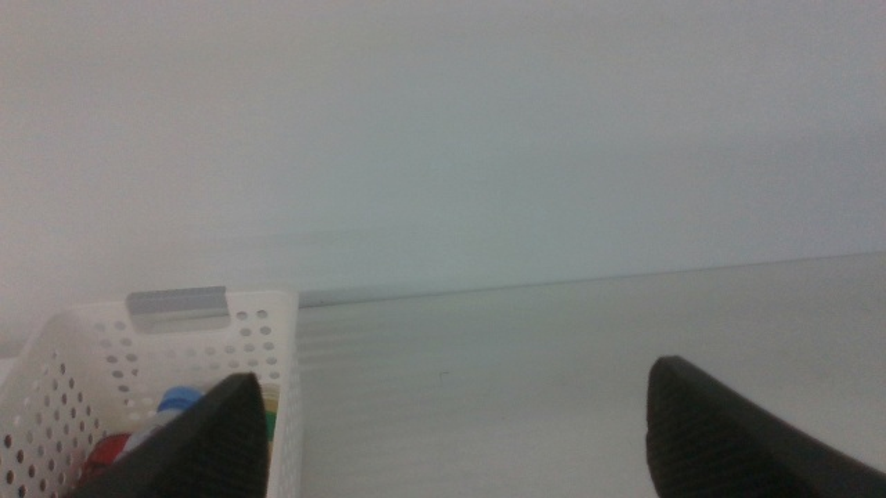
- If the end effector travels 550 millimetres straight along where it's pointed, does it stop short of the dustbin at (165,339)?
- no
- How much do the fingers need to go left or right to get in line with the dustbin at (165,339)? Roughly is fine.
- Around 0.22 metres to the left.
